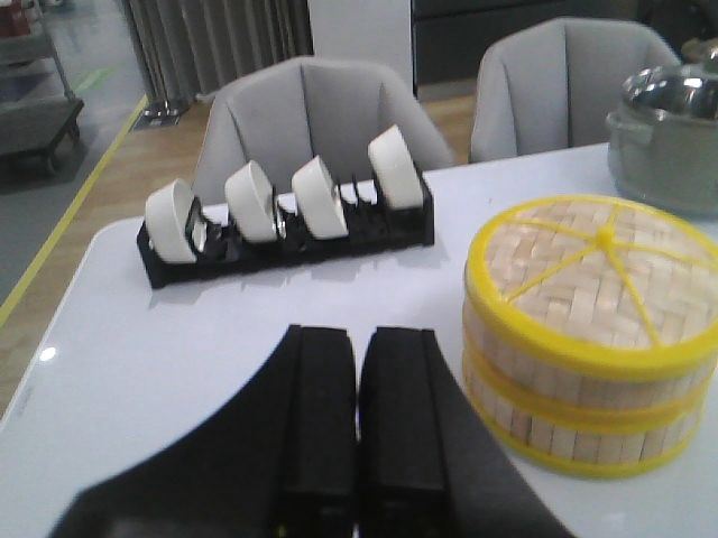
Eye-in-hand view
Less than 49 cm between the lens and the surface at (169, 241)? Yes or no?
no

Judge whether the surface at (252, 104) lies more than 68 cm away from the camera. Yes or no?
yes

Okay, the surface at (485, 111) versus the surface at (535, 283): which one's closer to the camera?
surface at (535, 283)

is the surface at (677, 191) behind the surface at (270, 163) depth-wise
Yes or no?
no

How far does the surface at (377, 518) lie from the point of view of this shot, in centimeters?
7.4

